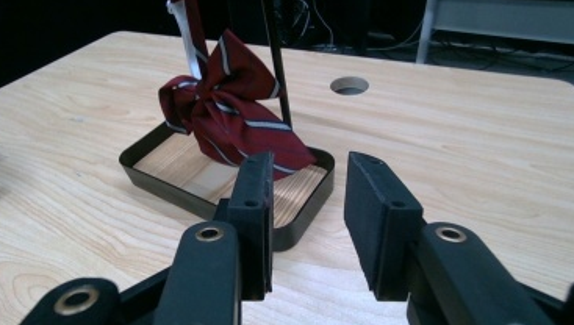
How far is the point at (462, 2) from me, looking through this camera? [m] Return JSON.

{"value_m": 1.39}

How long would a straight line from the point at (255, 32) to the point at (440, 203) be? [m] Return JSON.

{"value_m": 1.46}

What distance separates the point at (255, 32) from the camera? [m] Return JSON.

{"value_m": 1.58}

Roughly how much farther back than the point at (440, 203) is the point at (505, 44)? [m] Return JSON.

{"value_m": 1.44}

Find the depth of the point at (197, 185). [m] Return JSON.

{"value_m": 0.32}

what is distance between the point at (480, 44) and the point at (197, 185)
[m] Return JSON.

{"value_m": 1.95}

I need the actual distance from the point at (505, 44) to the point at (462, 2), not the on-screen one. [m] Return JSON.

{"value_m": 0.51}

